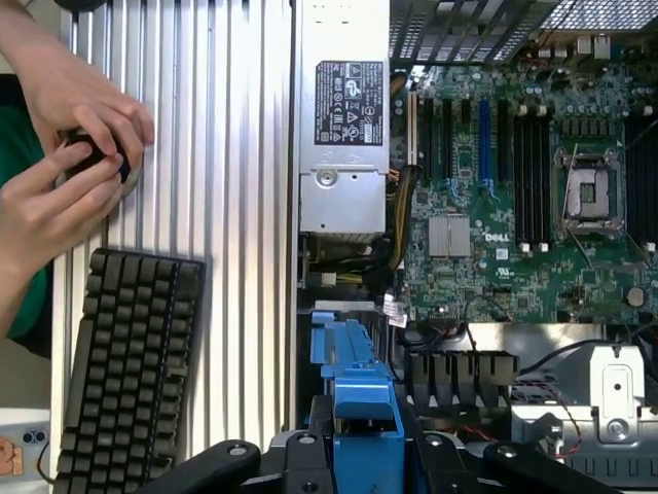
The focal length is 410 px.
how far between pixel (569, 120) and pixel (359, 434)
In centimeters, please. 46.3 cm
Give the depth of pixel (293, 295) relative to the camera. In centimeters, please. 28.7 cm
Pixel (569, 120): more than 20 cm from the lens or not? yes
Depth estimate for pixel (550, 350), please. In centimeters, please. 44.7 cm
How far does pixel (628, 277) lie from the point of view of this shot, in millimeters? 434 mm
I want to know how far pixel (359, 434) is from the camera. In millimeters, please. 103 mm
